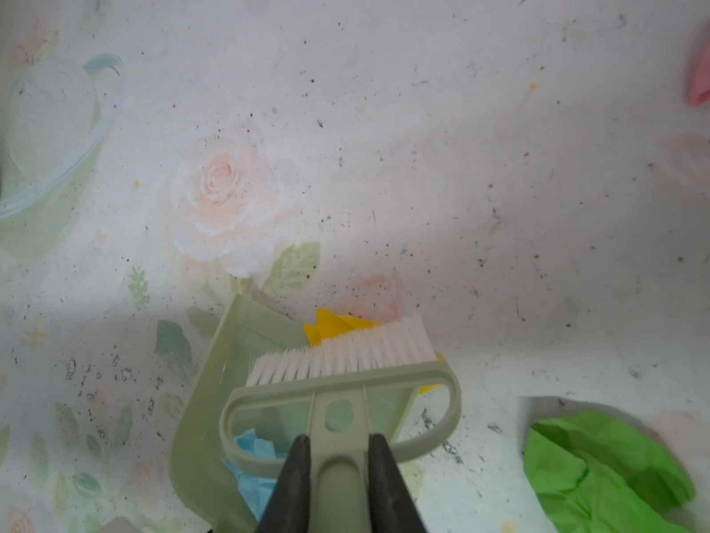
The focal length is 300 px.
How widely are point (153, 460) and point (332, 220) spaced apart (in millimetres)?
224

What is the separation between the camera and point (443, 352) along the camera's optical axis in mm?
172

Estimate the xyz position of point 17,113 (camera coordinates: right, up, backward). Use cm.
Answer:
(-36.3, 15.5, -31.0)

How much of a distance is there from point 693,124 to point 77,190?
43.9 cm

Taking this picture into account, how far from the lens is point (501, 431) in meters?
0.161

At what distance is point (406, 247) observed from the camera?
184 mm

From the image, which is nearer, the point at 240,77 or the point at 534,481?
the point at 534,481

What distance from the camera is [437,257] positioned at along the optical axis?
179 millimetres

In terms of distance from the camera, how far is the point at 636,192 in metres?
0.157

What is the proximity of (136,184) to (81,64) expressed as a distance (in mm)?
144

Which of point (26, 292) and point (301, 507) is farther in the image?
point (26, 292)

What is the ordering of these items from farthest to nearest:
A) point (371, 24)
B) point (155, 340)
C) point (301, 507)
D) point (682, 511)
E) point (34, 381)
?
point (34, 381)
point (155, 340)
point (371, 24)
point (682, 511)
point (301, 507)

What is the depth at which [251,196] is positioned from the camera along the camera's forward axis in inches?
8.59

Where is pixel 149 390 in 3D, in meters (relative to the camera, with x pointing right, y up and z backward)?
(-0.166, -0.093, -0.228)

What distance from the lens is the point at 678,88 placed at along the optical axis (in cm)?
15.7

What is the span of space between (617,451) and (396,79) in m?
0.220

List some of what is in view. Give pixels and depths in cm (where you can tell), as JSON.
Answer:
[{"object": "yellow scrap", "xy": [337, 325]}, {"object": "green scrap", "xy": [600, 471], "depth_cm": 13.1}, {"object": "green brush", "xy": [337, 378]}]

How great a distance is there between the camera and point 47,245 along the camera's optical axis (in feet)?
0.913
